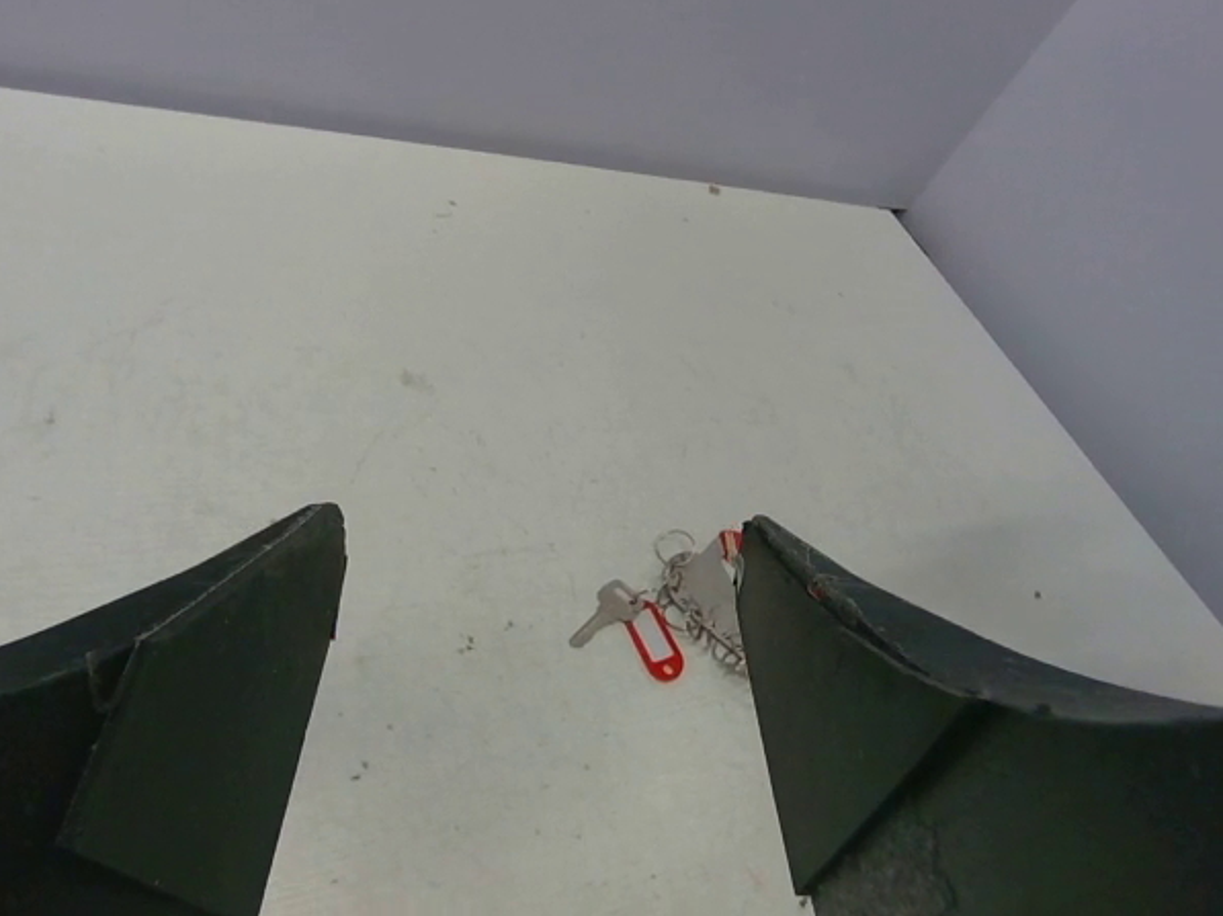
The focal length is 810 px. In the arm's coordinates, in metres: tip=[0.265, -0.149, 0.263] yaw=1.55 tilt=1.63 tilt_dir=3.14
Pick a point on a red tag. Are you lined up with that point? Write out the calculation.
Red tag: at (652, 636)
Spot straight below the gripper: (331, 869)
Error right in the image: about 0.148 m
Error up in the image: about 0.133 m
Image right, in the arm's axes = (cos(yaw), sin(yaw)) = (cos(1.55), sin(1.55)) = (0.021, 1.000)
Image up, in the arm's axes = (-sin(yaw), cos(yaw)) = (-1.000, 0.021)
Move = error right * image right + error up * image up = 0.148 * (0.021, 1.000) + 0.133 * (-1.000, 0.021) = (-0.130, 0.151) m
Goal = tip + move = (0.265, -0.149) + (-0.130, 0.151) = (0.135, 0.002) m
Length of the move = sqrt((-0.130)^2 + 0.151^2) = 0.199 m
Lined up (within 0.02 m)? 0.199 >= 0.02, so no
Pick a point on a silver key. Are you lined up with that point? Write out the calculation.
Silver key: at (619, 605)
Spot straight below the gripper: (331, 869)
Error right in the image: about 0.129 m
Error up in the image: about 0.148 m
Image right, in the arm's axes = (cos(yaw), sin(yaw)) = (cos(1.55), sin(1.55)) = (0.021, 1.000)
Image up, in the arm's axes = (-sin(yaw), cos(yaw)) = (-1.000, 0.021)
Move = error right * image right + error up * image up = 0.129 * (0.021, 1.000) + 0.148 * (-1.000, 0.021) = (-0.145, 0.132) m
Goal = tip + move = (0.265, -0.149) + (-0.145, 0.132) = (0.120, -0.017) m
Length of the move = sqrt((-0.145)^2 + 0.132^2) = 0.196 m
Lined up (within 0.02 m)? 0.196 >= 0.02, so no
